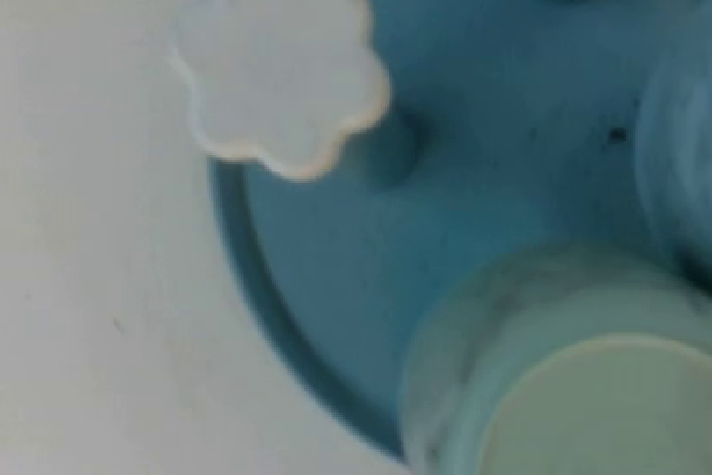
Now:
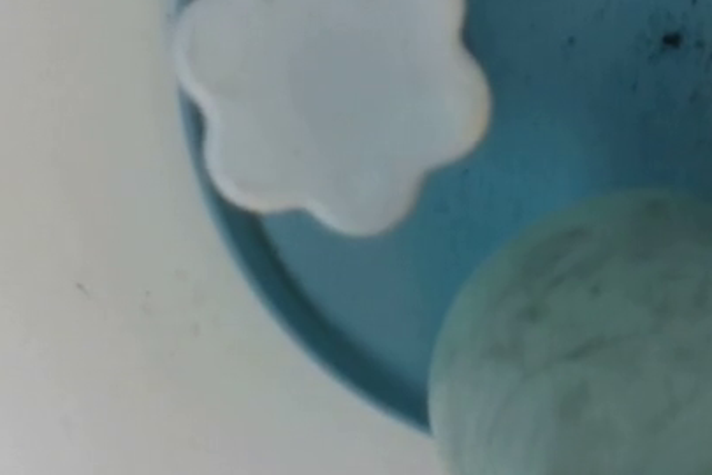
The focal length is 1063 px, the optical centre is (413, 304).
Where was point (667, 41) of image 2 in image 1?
[614, 135]
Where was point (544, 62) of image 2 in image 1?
[511, 148]
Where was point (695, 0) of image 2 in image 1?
[638, 102]
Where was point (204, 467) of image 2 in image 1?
out of view
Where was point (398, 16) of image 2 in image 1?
[322, 20]
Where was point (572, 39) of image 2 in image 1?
[535, 130]
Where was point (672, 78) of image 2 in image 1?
[619, 164]
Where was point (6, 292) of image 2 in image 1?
[54, 325]
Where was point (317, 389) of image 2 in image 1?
[309, 421]
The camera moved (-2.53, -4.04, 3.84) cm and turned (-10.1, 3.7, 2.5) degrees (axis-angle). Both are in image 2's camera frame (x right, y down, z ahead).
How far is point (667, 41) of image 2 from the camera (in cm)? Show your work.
Same point in image 1: (614, 135)
Lens distortion: small
With the camera's turn undone = (614, 135) rotated by (10.1, -3.7, -2.5) degrees = (539, -70)
Disparity in x = 539 − 667 = -128 px
Pixels from centre = 539 − 413 = 126 px
Depth = (focal length × move right − pixels from centre × move ahead) / disparity = (1063 × (-2.53) − 126 × 3.84) / (-128) = (-2689.39 − 483.84) / (-128) = -3173.23 / (-128) = 24.8 cm
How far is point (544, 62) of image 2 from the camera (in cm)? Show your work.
Same point in image 1: (511, 148)
Lens distortion: small
With the camera's turn undone = (511, 148) rotated by (10.1, -3.7, -2.5) degrees = (433, -52)
Disparity in y = -52 − 62 = -114 px
Pixels from centre = -52 − 304 = -356 px
Depth = (focal length × move down − pixels from centre × move ahead) / disparity = (1063 × (-4.04) − (-356) × 3.84) / (-114) = (-4294.52 − (-1367.04)) / (-114) = -2927.48 / (-114) = 25.7 cm
